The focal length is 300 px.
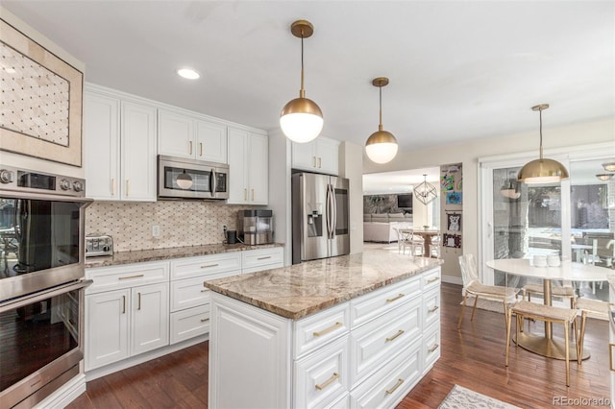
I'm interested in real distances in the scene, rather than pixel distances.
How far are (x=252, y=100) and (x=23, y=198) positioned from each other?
1863mm

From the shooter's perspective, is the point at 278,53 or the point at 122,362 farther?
the point at 122,362

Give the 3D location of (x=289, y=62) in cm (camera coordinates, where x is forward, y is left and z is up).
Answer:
(216, 13, 102)

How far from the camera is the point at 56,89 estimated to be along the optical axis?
189cm

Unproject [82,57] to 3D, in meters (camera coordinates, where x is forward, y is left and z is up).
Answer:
(2.06, 1.55, 1.01)

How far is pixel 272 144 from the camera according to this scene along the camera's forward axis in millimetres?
3861

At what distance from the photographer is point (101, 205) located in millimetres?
2770

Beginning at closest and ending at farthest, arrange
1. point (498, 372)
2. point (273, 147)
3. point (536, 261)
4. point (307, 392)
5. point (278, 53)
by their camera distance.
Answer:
point (307, 392), point (278, 53), point (498, 372), point (536, 261), point (273, 147)

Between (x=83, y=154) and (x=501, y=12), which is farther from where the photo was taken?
(x=83, y=154)

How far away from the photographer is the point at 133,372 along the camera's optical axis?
2.41 meters

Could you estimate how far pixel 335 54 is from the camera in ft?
6.70

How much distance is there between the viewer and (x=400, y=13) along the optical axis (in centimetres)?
163

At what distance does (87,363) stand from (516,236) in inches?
205

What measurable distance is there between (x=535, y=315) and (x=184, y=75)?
11.3ft

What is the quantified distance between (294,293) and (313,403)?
488 mm

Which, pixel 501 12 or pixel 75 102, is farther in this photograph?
pixel 75 102

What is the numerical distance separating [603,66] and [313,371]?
2977mm

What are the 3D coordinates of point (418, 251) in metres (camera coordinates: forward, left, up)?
(8.14, -3.02, -1.27)

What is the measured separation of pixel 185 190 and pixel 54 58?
1.45m

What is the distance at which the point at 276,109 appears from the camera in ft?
10.2

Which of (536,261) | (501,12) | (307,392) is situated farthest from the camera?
(536,261)

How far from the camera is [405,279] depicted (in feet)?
6.64

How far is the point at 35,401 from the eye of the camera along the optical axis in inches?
67.6
